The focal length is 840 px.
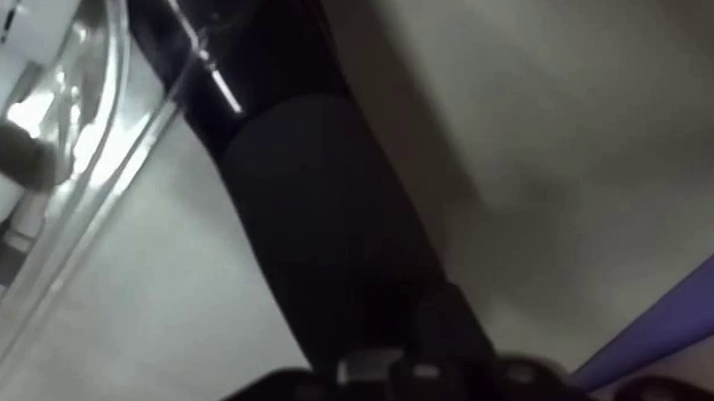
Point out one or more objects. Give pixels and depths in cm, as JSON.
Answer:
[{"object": "stapler", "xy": [318, 182], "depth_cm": 15.4}]

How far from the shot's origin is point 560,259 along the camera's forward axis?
0.228 meters

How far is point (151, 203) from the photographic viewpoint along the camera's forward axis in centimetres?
20.6

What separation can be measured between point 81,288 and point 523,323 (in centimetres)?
11.8

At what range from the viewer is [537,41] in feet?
0.688

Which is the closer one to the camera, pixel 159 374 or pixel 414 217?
pixel 414 217

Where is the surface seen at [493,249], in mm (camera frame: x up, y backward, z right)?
(-13, -224, 35)

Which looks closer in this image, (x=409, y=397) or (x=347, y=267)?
(x=409, y=397)

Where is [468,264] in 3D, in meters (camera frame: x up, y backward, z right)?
(-0.017, -0.225, 0.029)

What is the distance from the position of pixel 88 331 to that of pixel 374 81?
0.321 feet

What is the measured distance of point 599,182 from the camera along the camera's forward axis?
8.77 inches

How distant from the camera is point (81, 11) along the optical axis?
0.179 m

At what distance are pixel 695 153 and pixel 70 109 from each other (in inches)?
6.15

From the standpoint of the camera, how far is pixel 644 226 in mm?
229

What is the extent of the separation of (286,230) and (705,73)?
12.2 cm

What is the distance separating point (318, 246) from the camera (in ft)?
0.509

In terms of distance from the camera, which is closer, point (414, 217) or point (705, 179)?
point (414, 217)

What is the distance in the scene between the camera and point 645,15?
212 millimetres
